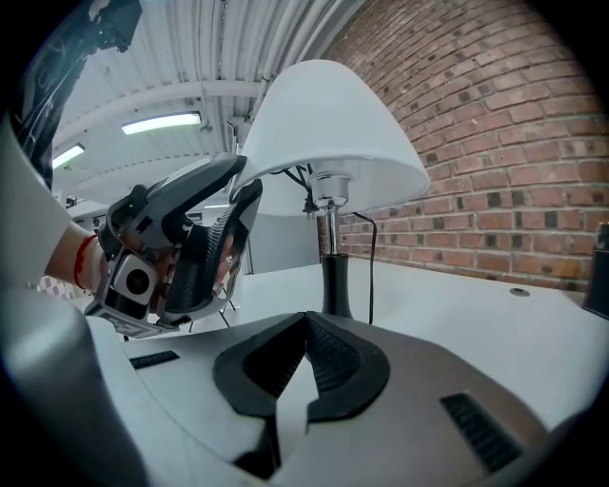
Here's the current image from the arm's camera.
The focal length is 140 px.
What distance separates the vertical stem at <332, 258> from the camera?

About 6.4 inches

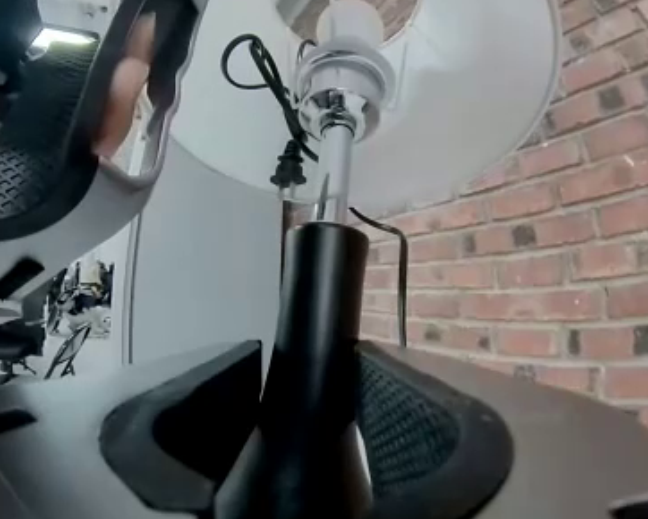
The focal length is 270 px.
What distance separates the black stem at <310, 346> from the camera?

About 4.0 inches

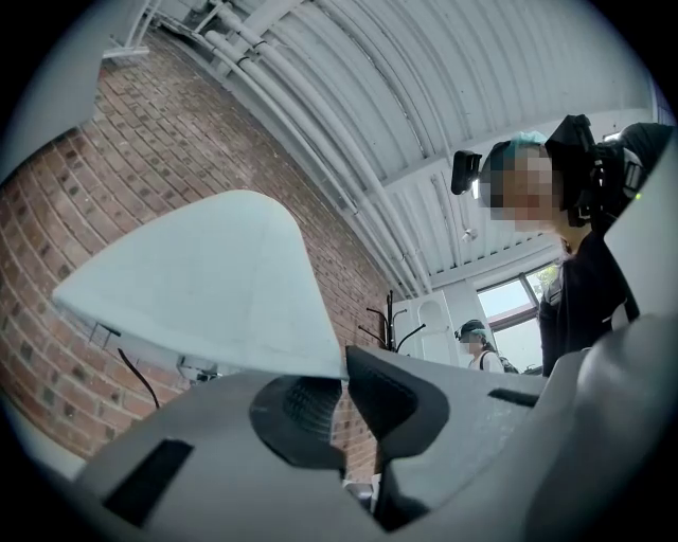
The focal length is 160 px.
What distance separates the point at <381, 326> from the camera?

About 57.1 inches

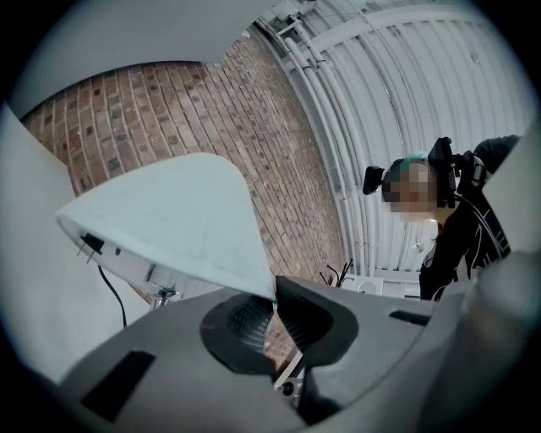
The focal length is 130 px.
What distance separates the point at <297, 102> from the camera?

About 42.6 inches

